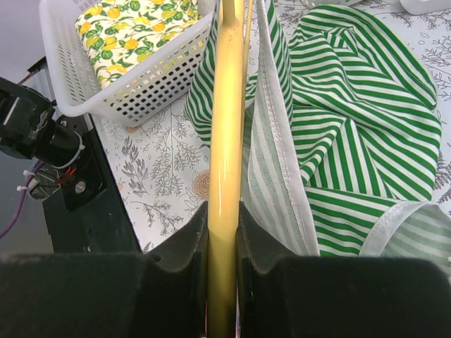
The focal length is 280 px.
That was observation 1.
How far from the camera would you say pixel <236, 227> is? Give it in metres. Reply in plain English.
The camera is 0.103 metres from pixel <236, 227>.
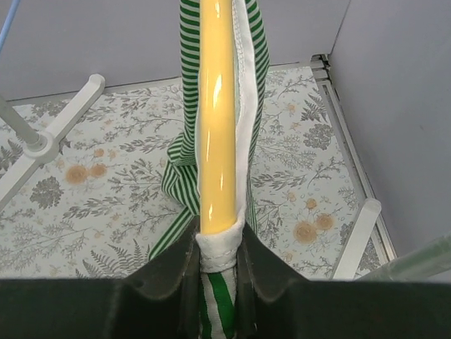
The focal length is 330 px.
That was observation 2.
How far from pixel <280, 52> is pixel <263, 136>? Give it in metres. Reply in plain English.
About 0.211 metres apart.
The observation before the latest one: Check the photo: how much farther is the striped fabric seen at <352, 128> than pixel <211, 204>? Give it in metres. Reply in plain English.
It's 0.137 metres deeper.
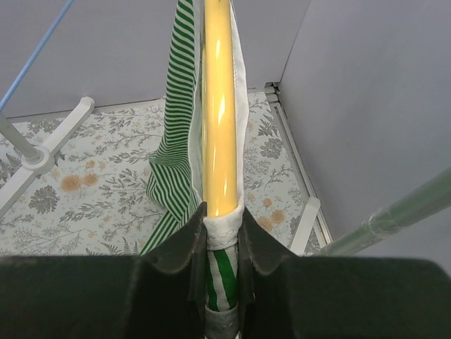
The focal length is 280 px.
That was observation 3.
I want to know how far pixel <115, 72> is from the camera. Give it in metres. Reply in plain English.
It's roughly 0.633 metres from the lens.
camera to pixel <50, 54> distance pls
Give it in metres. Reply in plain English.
Pixel <50, 54> sits about 0.554 metres away.
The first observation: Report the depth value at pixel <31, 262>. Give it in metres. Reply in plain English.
Depth: 0.034 metres.
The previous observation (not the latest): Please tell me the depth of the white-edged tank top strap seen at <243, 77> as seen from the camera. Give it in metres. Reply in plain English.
Estimated at 0.130 metres.
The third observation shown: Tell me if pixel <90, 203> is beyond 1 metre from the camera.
Nope
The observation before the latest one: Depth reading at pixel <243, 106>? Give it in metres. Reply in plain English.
Looks like 0.127 metres.
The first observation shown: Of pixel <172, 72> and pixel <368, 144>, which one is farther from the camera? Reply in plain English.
That's pixel <172, 72>.
